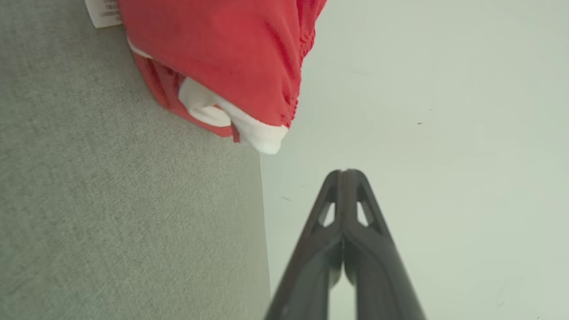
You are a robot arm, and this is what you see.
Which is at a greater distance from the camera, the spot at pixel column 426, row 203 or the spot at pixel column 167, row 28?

spot at pixel column 426, row 203

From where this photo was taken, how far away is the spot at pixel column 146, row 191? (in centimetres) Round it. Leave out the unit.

20

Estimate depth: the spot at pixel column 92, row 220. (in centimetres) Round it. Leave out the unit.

17

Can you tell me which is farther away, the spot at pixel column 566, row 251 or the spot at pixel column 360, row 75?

spot at pixel column 566, row 251

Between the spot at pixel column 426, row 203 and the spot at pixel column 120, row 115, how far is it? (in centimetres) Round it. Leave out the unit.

59

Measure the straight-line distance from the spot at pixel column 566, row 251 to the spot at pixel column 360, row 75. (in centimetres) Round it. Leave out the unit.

55

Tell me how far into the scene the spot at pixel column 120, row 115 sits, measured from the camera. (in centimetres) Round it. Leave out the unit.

17

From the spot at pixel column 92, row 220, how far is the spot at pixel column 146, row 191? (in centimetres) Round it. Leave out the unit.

3

